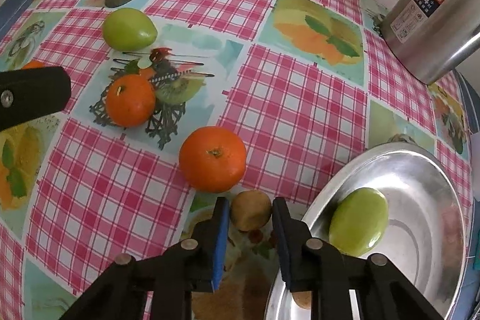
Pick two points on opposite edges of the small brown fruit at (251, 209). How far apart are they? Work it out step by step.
Real size ~ 2.5 cm
Endpoints: (251, 189), (251, 231)
Size in the image = 231 - 189 = 42 px
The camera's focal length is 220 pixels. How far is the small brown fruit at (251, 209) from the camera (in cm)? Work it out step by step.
Depth = focal length * real size / size in the image = 220 * 2.5 / 42 = 13.1 cm
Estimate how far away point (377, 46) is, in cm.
21.9
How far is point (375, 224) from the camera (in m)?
0.113
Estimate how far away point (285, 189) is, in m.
0.146
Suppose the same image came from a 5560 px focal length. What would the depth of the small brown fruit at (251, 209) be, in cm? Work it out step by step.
Depth = focal length * real size / size in the image = 5560 * 2.5 / 42 = 331.0 cm
